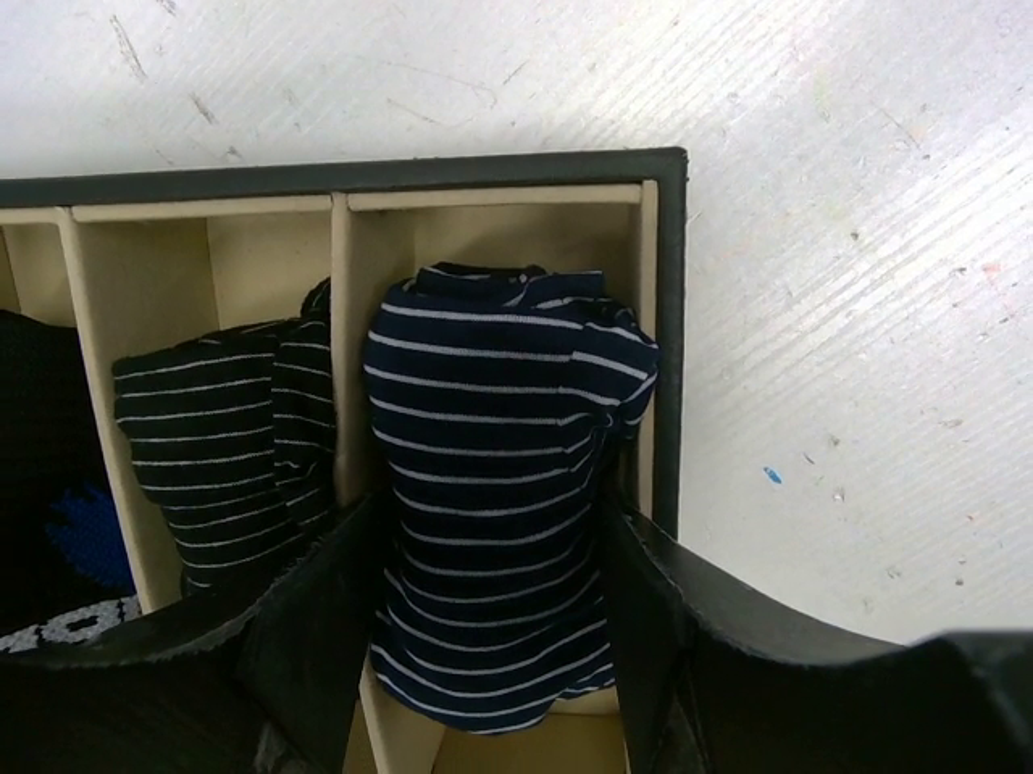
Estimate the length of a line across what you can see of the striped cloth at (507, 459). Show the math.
Physical size ~ 9.9 cm
Endpoints: (497, 732), (514, 271)
Size in pixels = sqrt((514 - 497)**2 + (732 - 271)**2) = 461 px
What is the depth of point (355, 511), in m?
0.124
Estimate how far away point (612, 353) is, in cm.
11.8
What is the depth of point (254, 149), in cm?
16.3
